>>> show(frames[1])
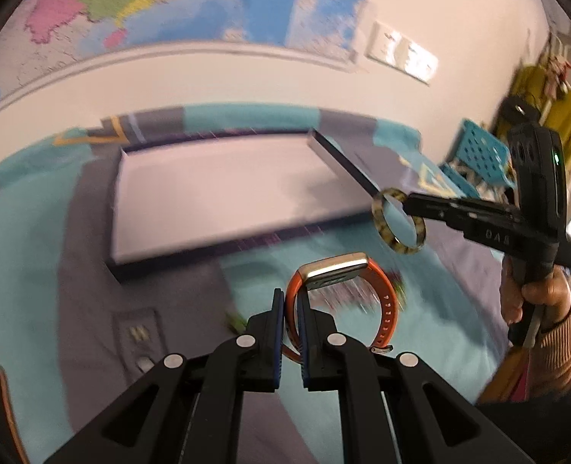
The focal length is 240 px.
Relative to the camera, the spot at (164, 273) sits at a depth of 177 millimeters.
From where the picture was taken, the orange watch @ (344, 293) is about 201 millimeters away.
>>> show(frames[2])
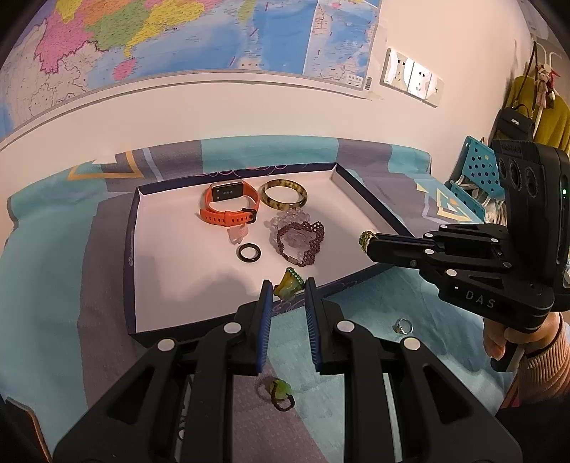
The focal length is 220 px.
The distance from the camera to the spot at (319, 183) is 336 millimeters.
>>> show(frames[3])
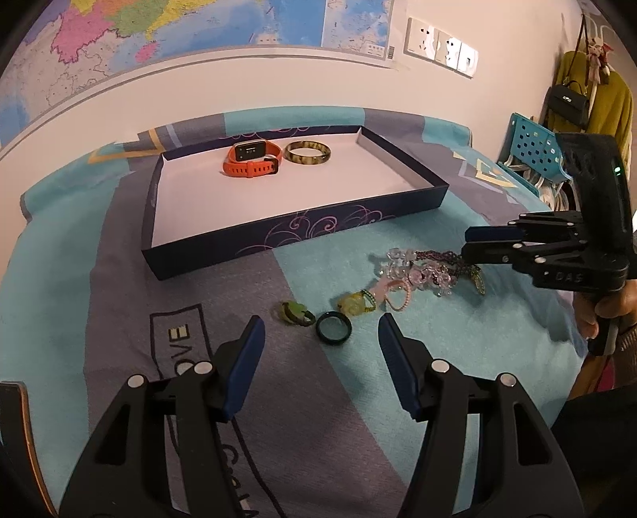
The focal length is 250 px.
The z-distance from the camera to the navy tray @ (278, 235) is 182 millimeters.
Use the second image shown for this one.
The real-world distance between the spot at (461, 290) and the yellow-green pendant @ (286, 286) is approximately 104 millimeters.
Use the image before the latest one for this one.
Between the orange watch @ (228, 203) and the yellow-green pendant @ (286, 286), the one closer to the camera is the yellow-green pendant.
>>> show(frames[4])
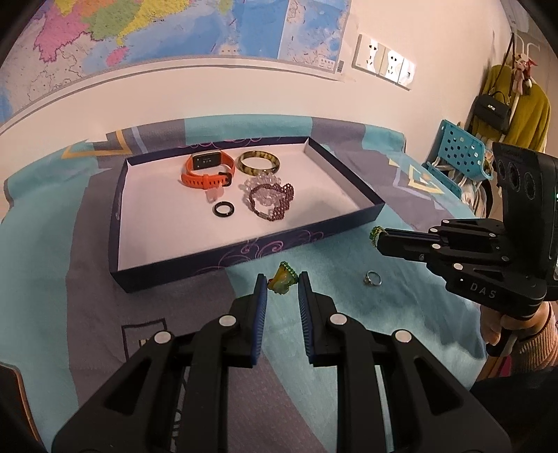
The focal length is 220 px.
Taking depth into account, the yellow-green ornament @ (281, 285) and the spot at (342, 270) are 101 millimeters apart.
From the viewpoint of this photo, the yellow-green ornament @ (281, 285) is 121 millimeters away.
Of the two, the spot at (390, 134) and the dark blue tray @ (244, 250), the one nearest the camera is the dark blue tray @ (244, 250).
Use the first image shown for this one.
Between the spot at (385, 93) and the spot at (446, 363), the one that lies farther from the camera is the spot at (385, 93).
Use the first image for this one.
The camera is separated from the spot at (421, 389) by 45 millimeters.
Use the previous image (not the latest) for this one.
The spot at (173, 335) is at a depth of 129 millimeters.
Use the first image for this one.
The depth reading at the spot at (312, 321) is 85 millimeters.
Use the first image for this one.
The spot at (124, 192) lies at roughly 223 millimeters from the camera.
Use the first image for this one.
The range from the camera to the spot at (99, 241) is 175 millimeters.
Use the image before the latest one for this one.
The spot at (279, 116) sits 346 millimeters from the camera.
